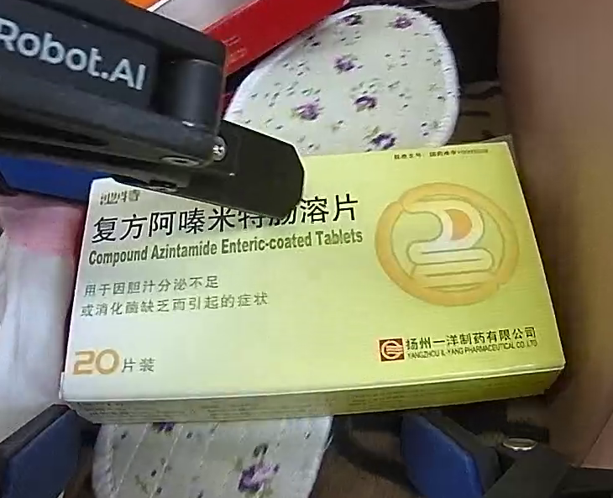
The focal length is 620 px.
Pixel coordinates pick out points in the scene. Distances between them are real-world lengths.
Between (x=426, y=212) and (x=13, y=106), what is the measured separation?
11.1cm

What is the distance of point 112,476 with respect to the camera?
0.475 feet

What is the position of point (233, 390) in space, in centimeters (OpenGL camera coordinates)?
(-1.6, -3.2, -13.7)

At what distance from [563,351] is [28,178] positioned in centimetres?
15.0

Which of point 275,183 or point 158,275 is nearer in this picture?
point 275,183

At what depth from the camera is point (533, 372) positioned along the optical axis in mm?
135

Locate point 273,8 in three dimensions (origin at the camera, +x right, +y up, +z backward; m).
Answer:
(-0.011, 0.087, -0.216)

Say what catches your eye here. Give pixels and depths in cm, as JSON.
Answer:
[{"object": "yellow tablet box", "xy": [311, 280], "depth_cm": 15.0}]

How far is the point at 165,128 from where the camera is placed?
0.283 feet

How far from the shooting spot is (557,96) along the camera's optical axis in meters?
0.166

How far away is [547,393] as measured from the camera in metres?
0.162

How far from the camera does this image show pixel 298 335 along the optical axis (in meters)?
0.143

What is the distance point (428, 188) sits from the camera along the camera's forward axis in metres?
0.161

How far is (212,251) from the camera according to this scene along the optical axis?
6.14 inches

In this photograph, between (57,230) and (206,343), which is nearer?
(206,343)

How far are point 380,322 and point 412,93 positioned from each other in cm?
10.4

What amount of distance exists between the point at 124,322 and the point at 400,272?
0.221 ft

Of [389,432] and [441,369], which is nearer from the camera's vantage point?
[441,369]
